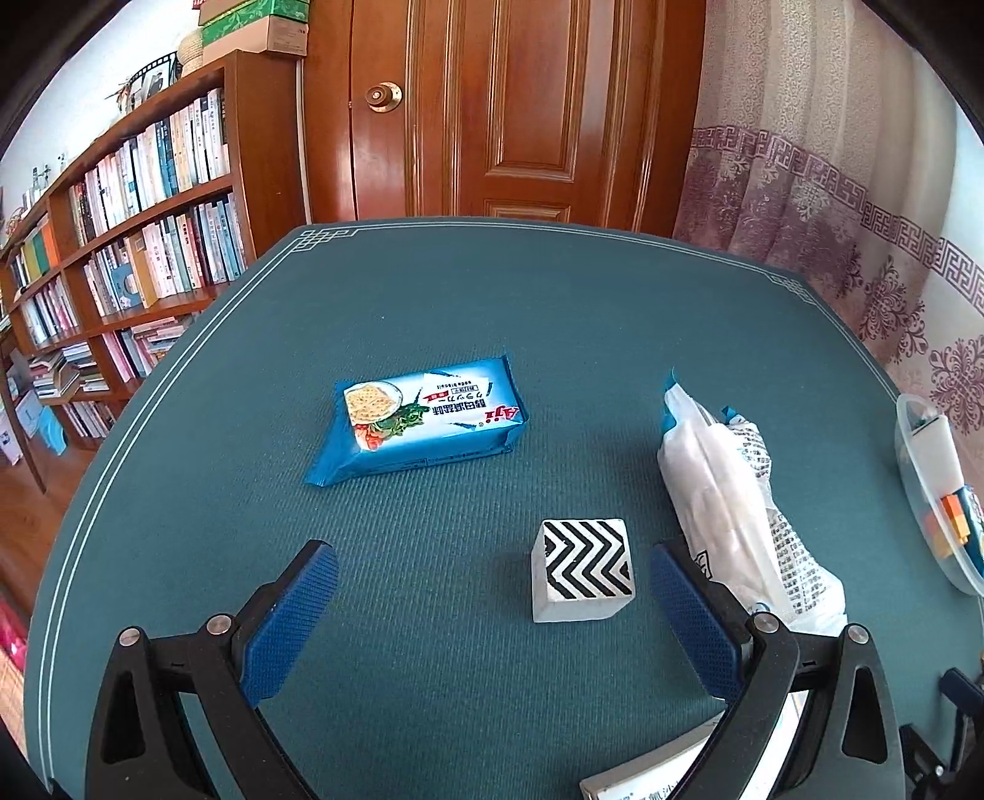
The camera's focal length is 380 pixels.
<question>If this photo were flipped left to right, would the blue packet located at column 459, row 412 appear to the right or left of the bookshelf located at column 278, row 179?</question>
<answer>left</answer>
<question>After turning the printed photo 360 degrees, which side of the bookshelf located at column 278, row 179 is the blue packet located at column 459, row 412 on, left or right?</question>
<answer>right</answer>
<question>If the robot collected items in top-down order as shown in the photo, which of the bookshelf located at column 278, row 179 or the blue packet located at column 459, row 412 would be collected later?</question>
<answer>the blue packet</answer>
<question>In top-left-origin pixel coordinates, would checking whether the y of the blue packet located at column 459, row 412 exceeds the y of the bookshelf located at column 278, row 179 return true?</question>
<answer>yes</answer>
